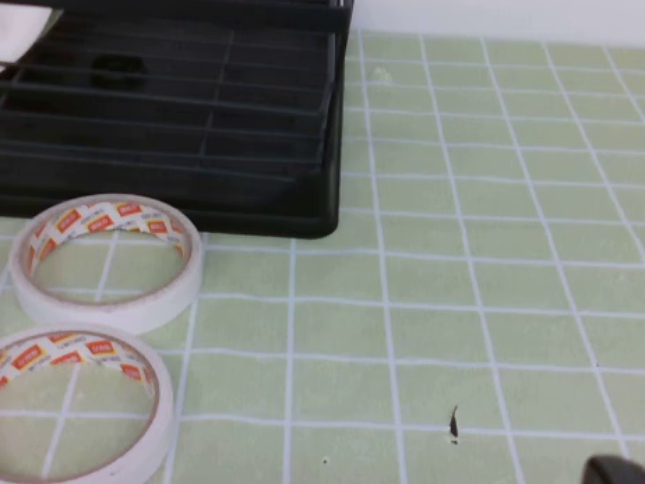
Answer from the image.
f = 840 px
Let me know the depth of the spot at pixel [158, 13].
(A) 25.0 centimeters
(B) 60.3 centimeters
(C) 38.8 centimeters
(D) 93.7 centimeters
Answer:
(C) 38.8 centimeters
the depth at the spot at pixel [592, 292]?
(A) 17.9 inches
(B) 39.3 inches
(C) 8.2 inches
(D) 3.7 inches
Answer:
(A) 17.9 inches
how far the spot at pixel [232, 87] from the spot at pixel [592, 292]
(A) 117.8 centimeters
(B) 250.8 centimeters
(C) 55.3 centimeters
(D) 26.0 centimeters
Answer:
(D) 26.0 centimeters
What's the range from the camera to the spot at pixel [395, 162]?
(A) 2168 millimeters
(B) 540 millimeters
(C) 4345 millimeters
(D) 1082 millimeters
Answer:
(B) 540 millimeters
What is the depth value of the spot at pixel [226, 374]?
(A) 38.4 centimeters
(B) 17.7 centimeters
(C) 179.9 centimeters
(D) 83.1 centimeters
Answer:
(A) 38.4 centimeters
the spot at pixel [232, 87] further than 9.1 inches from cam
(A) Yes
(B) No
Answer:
(A) Yes
